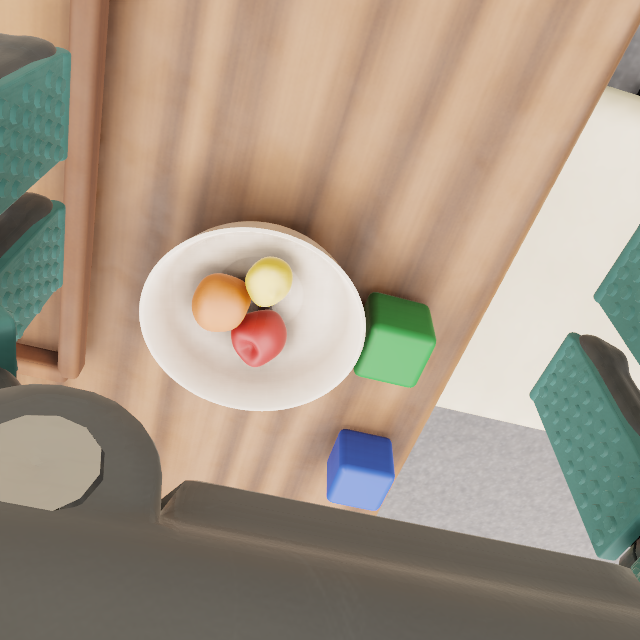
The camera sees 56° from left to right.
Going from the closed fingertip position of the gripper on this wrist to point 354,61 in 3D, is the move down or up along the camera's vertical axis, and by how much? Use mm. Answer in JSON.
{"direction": "up", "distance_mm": 135}

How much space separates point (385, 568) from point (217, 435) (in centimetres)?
51.0

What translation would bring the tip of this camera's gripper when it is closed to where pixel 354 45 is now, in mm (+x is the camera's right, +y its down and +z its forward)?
(16, -142, 218)

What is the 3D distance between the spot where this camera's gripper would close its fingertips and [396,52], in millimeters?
263

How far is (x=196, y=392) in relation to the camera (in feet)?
1.433

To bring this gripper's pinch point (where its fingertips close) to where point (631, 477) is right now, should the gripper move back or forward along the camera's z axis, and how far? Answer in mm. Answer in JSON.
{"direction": "back", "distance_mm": 20}

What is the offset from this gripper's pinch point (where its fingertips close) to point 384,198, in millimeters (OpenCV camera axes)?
(39, -66, 272)

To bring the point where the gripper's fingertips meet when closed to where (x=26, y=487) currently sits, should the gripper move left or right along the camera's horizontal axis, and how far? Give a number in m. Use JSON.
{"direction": "left", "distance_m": 0.022}

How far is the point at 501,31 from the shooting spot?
341 millimetres

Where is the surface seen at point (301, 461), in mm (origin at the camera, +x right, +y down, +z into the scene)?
(-17, 129, 551)

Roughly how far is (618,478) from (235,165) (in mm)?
326

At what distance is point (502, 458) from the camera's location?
1.616 metres

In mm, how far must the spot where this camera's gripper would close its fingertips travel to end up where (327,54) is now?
261

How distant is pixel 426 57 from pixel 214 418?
330 millimetres

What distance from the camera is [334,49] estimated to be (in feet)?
1.143

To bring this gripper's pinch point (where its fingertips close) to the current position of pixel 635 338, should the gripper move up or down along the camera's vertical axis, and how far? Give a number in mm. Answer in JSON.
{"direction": "down", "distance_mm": 18}

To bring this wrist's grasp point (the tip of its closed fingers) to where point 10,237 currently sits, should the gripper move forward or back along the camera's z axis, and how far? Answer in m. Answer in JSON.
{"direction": "back", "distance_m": 0.021}

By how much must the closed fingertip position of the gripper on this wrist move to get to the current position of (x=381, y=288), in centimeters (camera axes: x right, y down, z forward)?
(4.1, -0.8, 31.3)

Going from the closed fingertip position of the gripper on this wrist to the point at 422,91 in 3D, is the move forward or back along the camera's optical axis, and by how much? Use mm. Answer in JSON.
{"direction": "forward", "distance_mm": 232}

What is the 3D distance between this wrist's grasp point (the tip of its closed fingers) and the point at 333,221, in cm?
28.8
